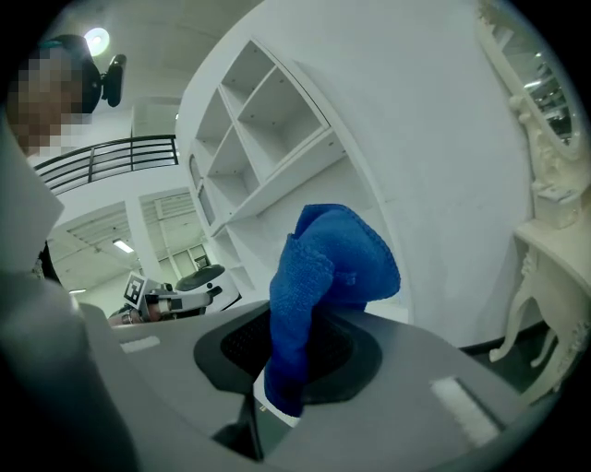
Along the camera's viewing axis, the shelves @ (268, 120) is 20.6 inches out.
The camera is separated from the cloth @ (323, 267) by 3.0 inches.
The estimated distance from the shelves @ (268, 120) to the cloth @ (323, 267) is 27.6 inches.
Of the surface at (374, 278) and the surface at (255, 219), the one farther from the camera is the surface at (255, 219).
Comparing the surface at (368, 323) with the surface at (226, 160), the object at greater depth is the surface at (226, 160).
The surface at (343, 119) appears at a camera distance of 17.5 inches.
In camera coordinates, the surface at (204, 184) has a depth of 29.1 inches.
